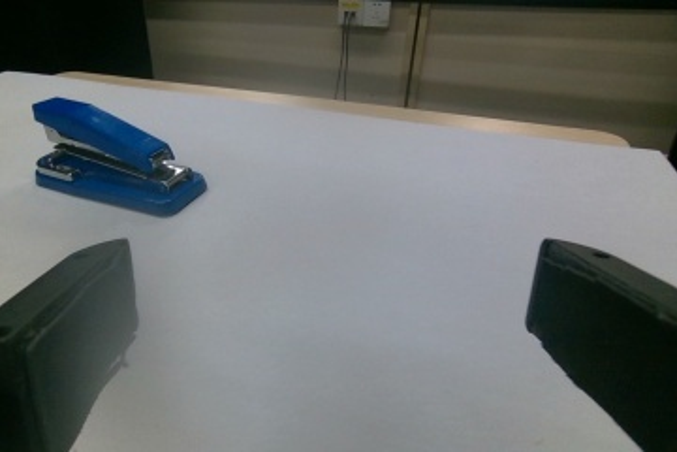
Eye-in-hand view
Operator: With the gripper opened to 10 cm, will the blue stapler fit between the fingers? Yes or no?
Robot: yes
